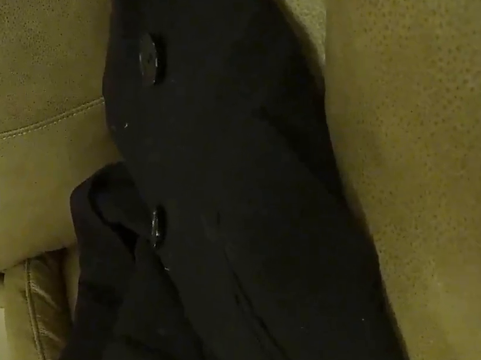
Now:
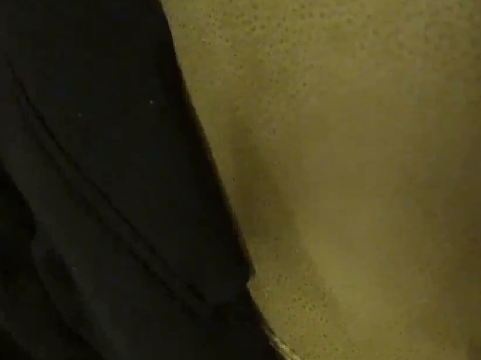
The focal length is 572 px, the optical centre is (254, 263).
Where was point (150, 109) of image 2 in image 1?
[359, 319]
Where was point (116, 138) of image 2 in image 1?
[328, 342]
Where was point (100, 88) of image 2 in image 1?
[315, 301]
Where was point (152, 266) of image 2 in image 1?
out of view
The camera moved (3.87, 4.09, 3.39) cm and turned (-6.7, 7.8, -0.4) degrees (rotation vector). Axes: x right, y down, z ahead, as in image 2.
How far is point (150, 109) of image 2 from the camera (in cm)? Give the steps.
Match in image 1: (359, 319)
Lens distortion: small
Without the rotation = (359, 319) rotated by (6.7, -7.8, 0.4) degrees = (279, 252)
Disparity in y = 252 − 109 = 143 px
Pixels from centre = 252 − 263 = -11 px
Depth = (focal length × move down − pixels from centre × move ahead) ÷ disparity = (572 × 4.09 − (-11) × 3.39) ÷ 143 = (2339.48 − (-37.29)) ÷ 143 = 2376.77 ÷ 143 = 16.6 cm
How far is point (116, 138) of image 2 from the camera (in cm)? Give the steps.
Match in image 1: (328, 342)
Lens distortion: small
Without the rotation = (328, 342) rotated by (6.7, -7.8, 0.4) degrees = (249, 274)
Disparity in y = 274 − 138 = 136 px
Pixels from centre = 274 − 263 = 11 px
Depth = (focal length × move down − pixels from centre × move ahead) ÷ disparity = (572 × 4.09 − 11 × 3.39) ÷ 136 = (2339.48 − 37.29) ÷ 136 = 2302.19 ÷ 136 = 16.9 cm
